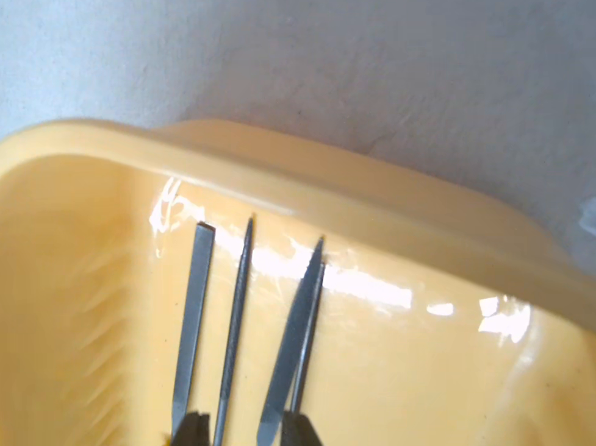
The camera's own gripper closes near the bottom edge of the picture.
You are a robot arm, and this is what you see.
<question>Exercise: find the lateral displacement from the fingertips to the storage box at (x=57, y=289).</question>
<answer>Just about 6.1 cm to the left.</answer>
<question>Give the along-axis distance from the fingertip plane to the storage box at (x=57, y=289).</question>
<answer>The storage box at (x=57, y=289): 4.5 cm.</answer>
